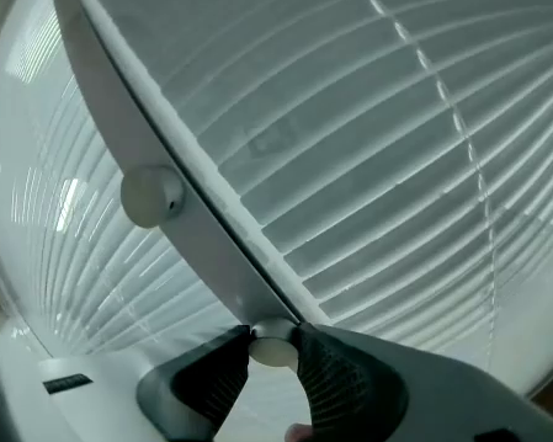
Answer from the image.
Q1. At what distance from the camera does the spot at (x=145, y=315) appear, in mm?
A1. Approximately 156 millimeters

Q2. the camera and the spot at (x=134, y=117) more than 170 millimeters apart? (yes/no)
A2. No

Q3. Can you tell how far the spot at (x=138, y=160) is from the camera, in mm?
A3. Approximately 83 millimeters

